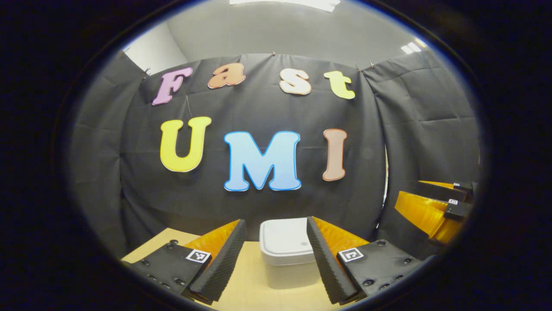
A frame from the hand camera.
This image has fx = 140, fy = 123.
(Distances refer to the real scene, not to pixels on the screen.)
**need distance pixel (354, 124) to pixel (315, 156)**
That's roughly 363 millimeters.

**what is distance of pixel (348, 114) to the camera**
The camera is 731 millimeters from pixel (348, 114).

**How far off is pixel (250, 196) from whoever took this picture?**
Maybe 628 millimeters.

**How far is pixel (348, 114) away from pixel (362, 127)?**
127 millimeters or so.

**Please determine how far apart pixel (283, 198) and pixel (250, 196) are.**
160 millimeters

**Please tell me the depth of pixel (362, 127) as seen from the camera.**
721 millimeters, roughly.

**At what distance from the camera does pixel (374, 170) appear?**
Close to 667 millimeters.

